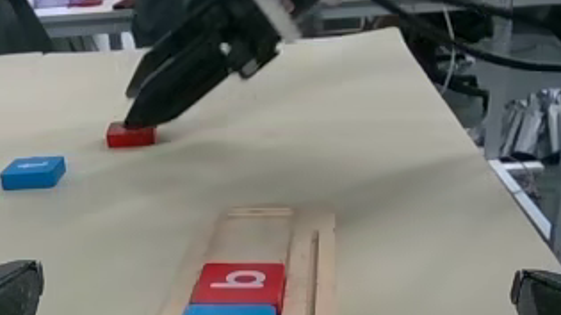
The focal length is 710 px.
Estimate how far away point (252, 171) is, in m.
0.359
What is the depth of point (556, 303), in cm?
9.1
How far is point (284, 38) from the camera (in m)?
0.368
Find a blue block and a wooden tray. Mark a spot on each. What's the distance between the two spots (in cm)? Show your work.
Blue block: at (40, 171), depth ~ 36.8 cm
Wooden tray: at (250, 234), depth ~ 29.1 cm
Gap in the image plane ~ 11.3 cm
Depth gap = 36.8 - 29.1 = 7.7 cm
Straight-line distance = sqrt(gap in the image plane**2 + depth gap**2) = sqrt(11.3**2 + 7.7**2) = 13.7 cm
